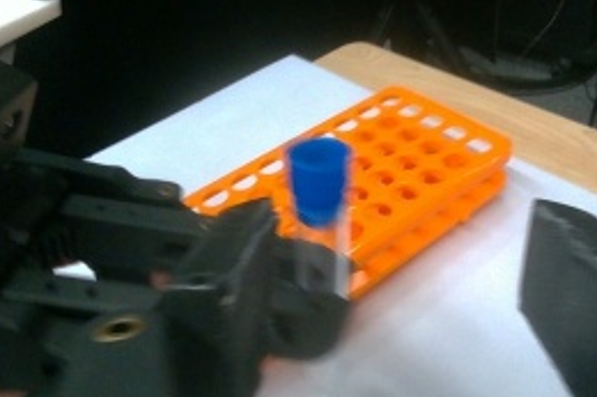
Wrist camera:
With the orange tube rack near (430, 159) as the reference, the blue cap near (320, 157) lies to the left in the picture.
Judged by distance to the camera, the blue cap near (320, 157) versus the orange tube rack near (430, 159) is closer.
